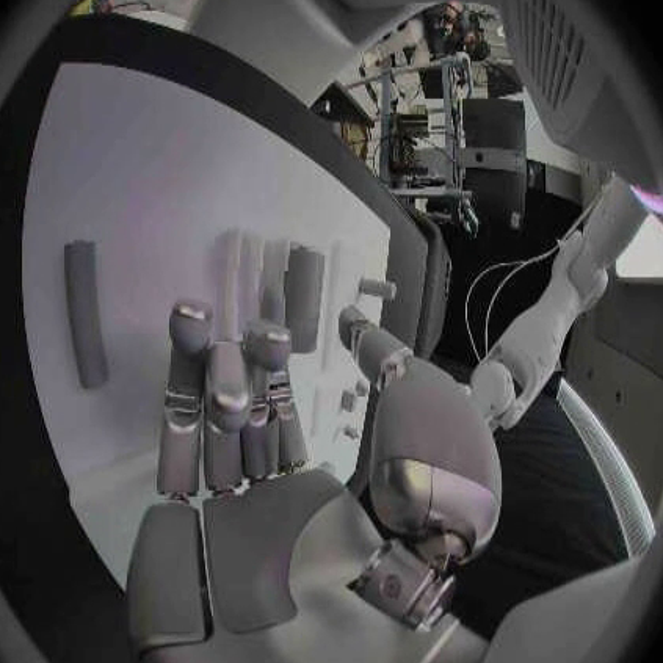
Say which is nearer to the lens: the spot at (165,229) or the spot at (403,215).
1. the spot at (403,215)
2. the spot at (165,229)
2
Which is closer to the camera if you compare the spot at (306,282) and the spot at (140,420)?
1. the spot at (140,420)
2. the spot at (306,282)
1
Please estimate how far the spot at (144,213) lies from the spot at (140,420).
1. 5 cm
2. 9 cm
2
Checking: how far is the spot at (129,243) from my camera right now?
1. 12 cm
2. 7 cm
2
